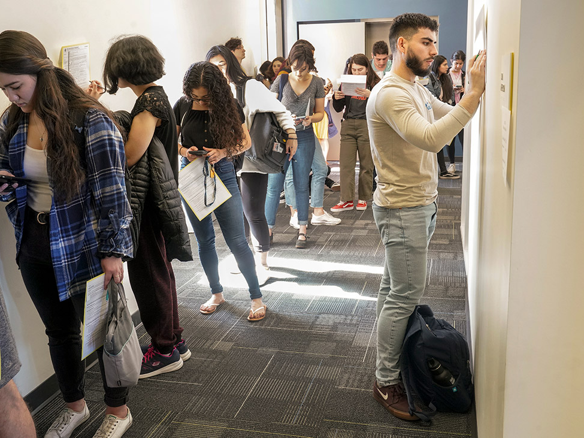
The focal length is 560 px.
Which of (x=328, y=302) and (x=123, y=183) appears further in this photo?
(x=328, y=302)

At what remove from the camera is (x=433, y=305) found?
3.17m

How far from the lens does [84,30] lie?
8.49 ft

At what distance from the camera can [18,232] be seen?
1960 millimetres

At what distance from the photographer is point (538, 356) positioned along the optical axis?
117cm

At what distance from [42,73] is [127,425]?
1338 millimetres

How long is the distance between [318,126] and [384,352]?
3976 millimetres

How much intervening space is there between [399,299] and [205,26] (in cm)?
382

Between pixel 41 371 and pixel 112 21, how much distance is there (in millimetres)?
1685

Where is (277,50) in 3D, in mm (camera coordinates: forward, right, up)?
(7966, -203, 2387)

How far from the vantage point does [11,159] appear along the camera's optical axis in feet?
6.13

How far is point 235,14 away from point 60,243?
15.1 ft

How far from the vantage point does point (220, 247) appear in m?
4.49

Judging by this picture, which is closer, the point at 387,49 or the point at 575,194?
the point at 575,194

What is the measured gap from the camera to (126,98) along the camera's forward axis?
2.91m

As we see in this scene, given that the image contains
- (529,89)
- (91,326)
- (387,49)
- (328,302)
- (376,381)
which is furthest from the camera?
(387,49)

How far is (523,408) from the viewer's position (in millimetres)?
1209

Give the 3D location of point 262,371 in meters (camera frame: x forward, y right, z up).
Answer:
(2.60, -0.14, -0.71)

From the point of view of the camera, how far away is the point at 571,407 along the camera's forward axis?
3.83ft

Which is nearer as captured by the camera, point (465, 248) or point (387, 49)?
point (465, 248)

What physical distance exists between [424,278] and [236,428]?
0.94 m

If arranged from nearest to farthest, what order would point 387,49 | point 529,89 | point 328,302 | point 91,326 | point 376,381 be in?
1. point 529,89
2. point 91,326
3. point 376,381
4. point 328,302
5. point 387,49

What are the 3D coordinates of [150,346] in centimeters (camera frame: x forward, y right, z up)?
(269, -67, -61)
